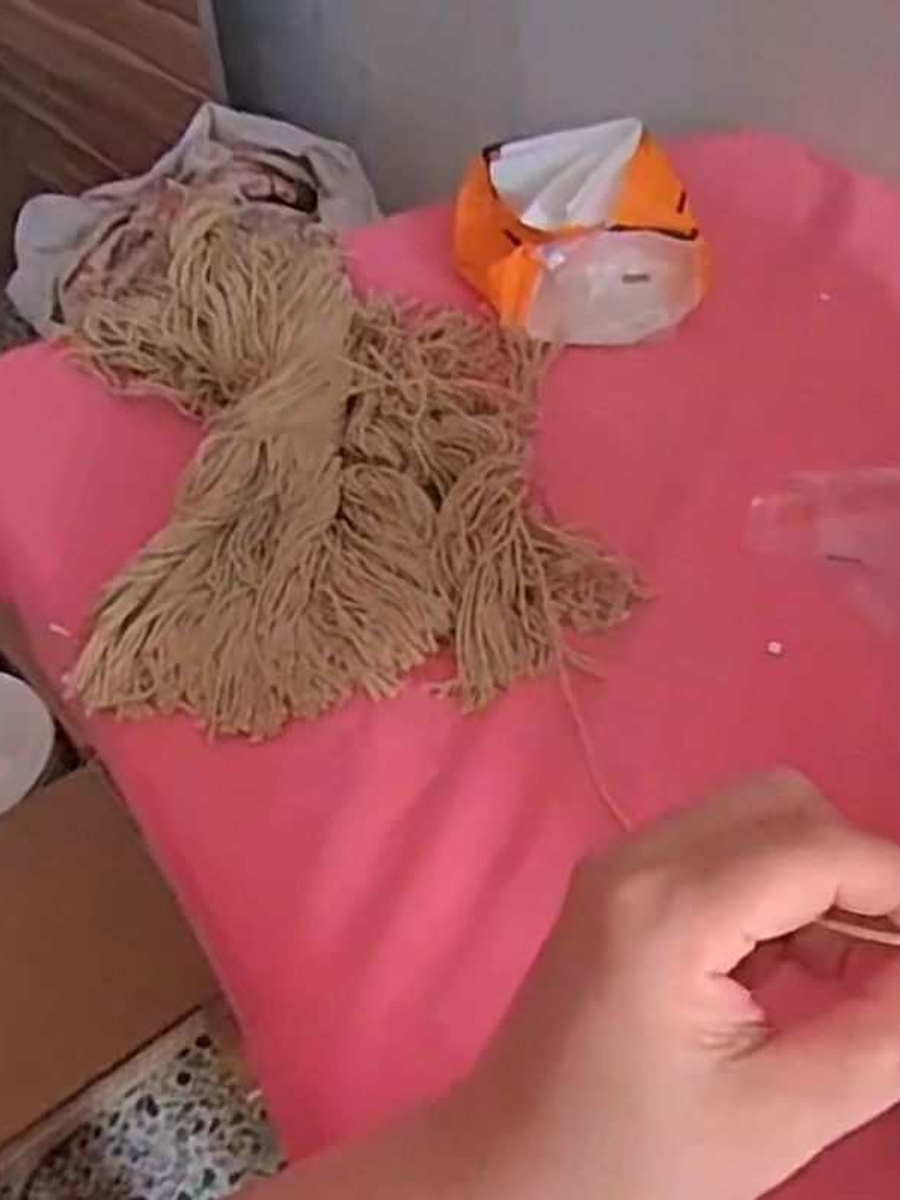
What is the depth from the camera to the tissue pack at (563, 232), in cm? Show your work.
Opposite edges: (453, 243), (704, 243)
True span parallel to the image plane ~ 13.8 cm
Apparent span = 704 - 453 = 251 px
Focal length ~ 1100 px
Depth = focal length * true span / apparent span = 1100 * 13.8 / 251 = 60.5 cm
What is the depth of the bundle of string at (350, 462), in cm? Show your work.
Opposite edges: (100, 596), (642, 596)
True span parallel to the image plane ~ 25.1 cm
Apparent span = 642 - 100 = 542 px
Depth = focal length * true span / apparent span = 1100 * 25.1 / 542 = 50.9 cm
